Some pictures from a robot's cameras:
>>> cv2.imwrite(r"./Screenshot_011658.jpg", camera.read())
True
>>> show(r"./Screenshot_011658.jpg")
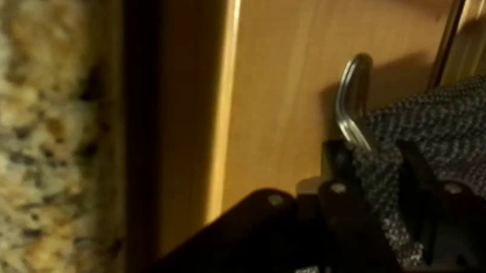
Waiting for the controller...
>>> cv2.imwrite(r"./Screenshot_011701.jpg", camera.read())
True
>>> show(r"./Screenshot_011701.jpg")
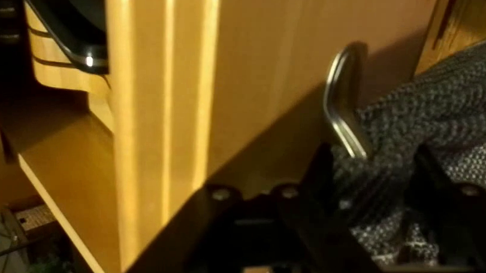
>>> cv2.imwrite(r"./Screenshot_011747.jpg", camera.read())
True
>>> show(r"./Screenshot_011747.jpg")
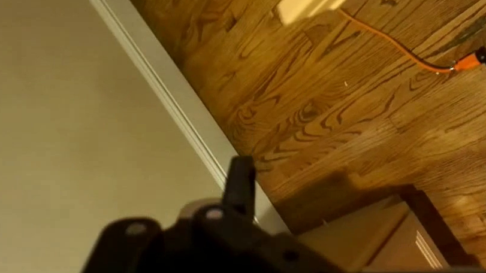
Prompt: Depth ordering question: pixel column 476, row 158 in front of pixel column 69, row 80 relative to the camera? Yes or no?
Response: Yes

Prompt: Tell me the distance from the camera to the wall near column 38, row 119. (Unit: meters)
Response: It's roughly 1.359 meters from the lens.

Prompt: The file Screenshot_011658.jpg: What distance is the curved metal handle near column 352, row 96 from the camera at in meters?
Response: That's 0.165 meters.

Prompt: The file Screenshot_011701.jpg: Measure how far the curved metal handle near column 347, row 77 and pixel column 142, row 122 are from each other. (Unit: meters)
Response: Roughly 0.075 meters.

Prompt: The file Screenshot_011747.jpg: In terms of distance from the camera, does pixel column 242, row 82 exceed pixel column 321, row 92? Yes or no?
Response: Yes

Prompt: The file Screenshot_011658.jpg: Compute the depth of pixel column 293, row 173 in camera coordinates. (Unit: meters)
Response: Depth: 0.171 meters.

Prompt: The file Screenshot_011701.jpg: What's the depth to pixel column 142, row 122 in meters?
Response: 0.135 meters, roughly.

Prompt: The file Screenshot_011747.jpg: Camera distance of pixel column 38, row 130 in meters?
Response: Approximately 1.340 meters.

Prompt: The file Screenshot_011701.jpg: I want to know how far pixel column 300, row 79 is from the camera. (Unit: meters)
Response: Looks like 0.153 meters.

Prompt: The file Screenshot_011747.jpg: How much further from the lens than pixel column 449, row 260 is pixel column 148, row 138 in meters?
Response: Looks like 0.269 meters.

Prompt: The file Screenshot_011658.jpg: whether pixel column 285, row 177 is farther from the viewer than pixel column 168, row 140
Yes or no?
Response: Yes

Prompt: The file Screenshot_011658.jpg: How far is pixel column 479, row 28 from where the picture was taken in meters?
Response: Maybe 0.217 meters.

